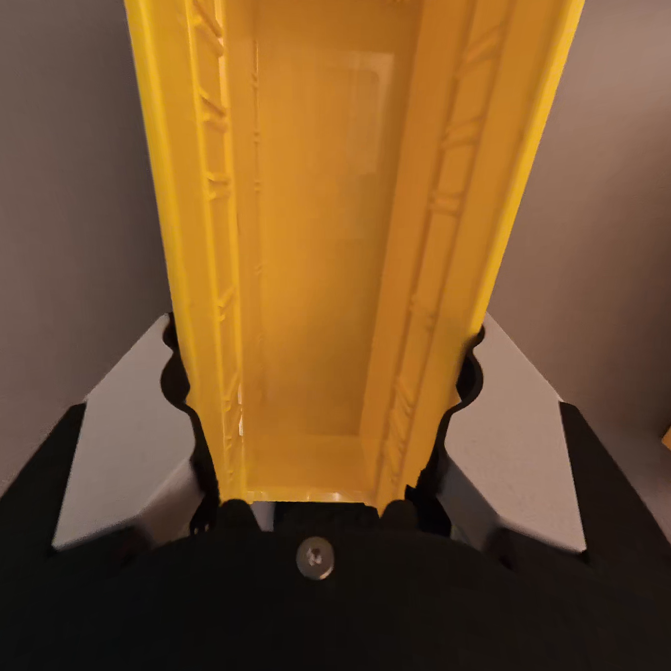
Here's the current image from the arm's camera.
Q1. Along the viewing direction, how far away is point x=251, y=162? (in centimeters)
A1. About 16.0 cm

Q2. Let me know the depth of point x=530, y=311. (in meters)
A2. About 0.223 m

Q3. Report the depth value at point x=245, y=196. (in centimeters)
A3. About 15.6 cm

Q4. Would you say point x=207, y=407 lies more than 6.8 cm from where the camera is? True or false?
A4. True

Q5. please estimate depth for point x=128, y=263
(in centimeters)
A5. About 19.2 cm

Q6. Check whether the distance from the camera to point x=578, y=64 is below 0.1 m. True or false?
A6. False

